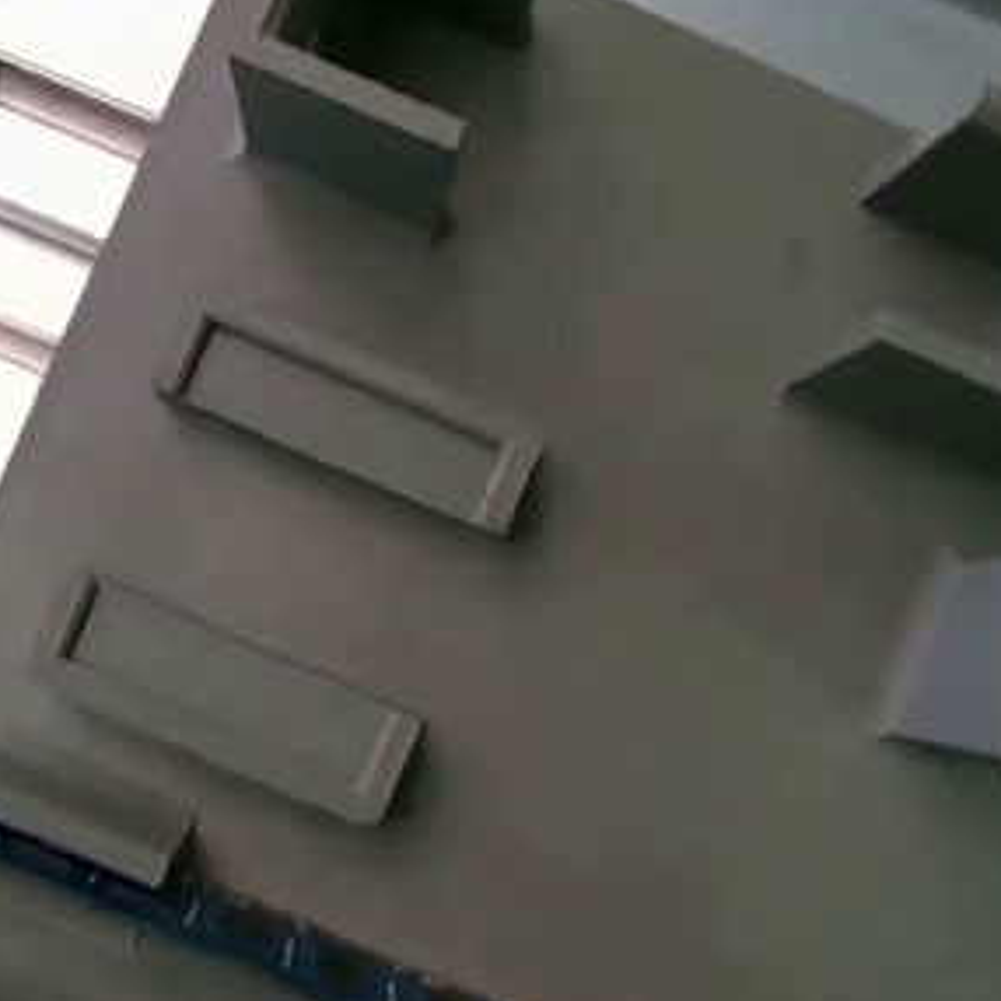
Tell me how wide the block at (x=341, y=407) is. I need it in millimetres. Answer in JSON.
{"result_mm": 18}
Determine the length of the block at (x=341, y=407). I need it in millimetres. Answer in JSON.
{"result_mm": 55}
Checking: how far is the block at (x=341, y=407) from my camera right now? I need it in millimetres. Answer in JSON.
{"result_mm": 210}
